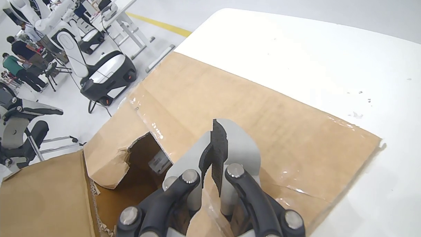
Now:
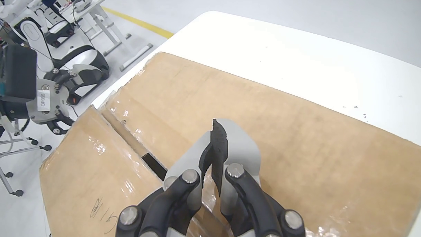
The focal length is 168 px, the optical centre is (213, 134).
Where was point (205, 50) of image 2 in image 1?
[217, 48]
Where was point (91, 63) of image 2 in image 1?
[120, 67]
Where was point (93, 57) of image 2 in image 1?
[122, 61]
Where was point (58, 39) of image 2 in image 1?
[91, 47]
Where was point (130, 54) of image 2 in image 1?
[154, 56]
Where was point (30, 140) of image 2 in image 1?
[71, 138]
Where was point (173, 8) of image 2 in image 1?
[192, 7]
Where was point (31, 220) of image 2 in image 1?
hidden
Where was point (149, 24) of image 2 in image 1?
[170, 26]
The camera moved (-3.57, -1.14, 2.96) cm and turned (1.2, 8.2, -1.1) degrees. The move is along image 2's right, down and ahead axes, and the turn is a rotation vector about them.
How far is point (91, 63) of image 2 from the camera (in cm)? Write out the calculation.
In image 1: (120, 67)
Lens distortion: small
With the camera's turn undone = (120, 67) rotated by (-1.2, -8.2, 1.1) degrees = (88, 63)
Shift in x = 88 − 91 = -3 px, too small to triangulate
Depth ≈ 165.2 cm
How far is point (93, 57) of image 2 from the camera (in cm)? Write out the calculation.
In image 1: (122, 61)
Lens distortion: small
With the camera's turn undone = (122, 61) rotated by (-1.2, -8.2, 1.1) degrees = (91, 56)
Shift in x = 91 − 93 = -2 px, too small to triangulate
Depth ≈ 167.2 cm
